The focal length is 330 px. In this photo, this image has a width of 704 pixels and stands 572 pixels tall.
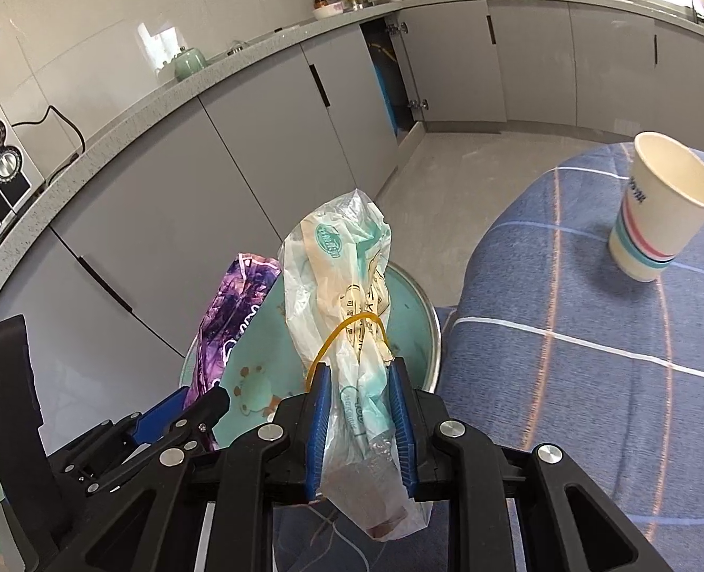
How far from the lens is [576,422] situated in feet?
0.41

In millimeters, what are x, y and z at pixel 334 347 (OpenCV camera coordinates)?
(-7, 24, 128)

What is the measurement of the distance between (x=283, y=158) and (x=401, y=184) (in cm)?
74.2

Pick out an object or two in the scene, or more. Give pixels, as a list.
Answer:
- blue tablecloth (624,417)
- clear plastic bag (344,286)

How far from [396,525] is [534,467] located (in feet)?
0.24

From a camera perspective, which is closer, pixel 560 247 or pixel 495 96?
pixel 560 247

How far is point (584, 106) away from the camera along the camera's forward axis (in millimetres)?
1110

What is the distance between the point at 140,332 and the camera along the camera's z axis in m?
0.55

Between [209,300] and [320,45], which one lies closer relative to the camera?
[209,300]

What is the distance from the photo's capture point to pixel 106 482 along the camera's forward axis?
92 mm

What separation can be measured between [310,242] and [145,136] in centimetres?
55.5

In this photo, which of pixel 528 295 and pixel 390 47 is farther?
pixel 390 47

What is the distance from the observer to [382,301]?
0.14 m

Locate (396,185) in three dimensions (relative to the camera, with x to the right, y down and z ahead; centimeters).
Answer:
(19.9, -45.7, 142.6)

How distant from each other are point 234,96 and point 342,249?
27.08 inches

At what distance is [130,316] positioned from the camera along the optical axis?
0.53 meters

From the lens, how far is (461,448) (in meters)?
0.07

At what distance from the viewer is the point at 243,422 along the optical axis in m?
0.31
